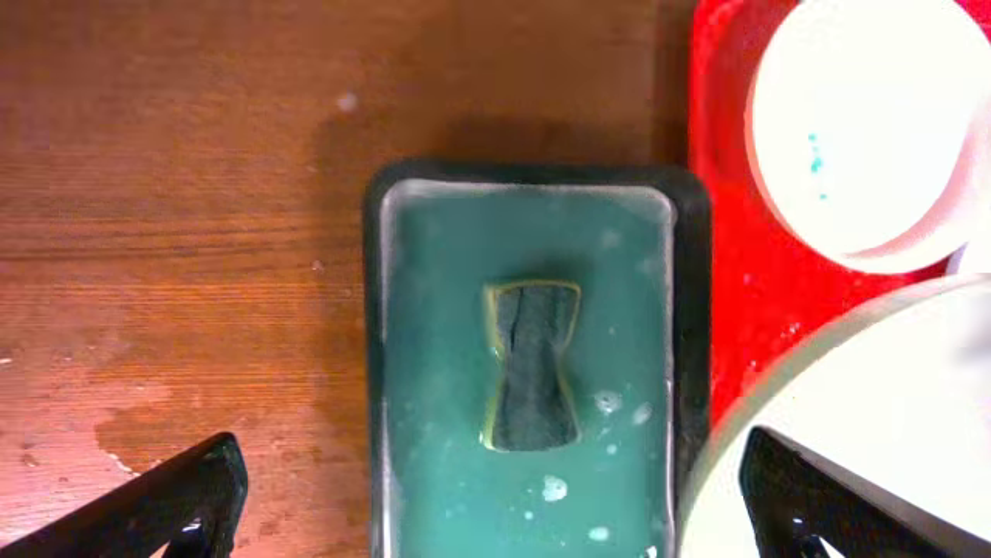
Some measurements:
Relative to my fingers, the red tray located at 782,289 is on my right.
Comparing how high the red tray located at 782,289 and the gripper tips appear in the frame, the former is higher.
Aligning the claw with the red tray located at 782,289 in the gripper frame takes 18.8 cm right and 7.8 cm down.
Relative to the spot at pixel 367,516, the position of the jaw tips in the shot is higher.
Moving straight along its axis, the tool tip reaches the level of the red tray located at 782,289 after 22.3 cm.
